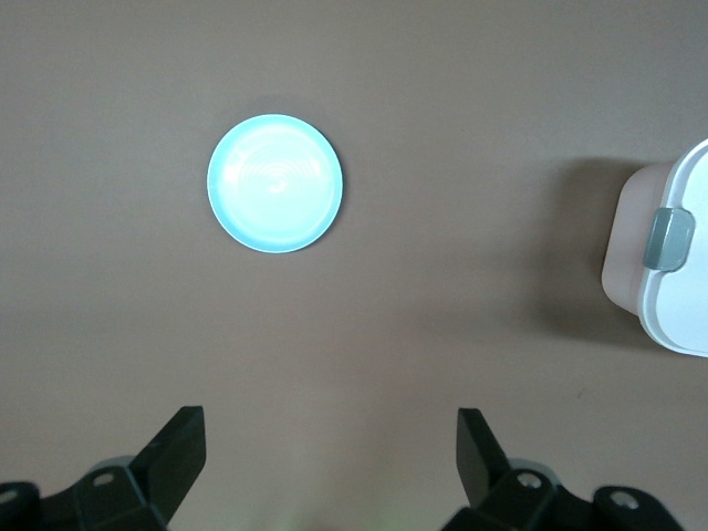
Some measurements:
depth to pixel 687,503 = 65 centimetres
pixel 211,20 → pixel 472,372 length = 61 centimetres
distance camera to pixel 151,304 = 63 centimetres
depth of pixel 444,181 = 59 centimetres
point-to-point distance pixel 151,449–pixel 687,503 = 84 centimetres
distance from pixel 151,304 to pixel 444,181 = 46 centimetres
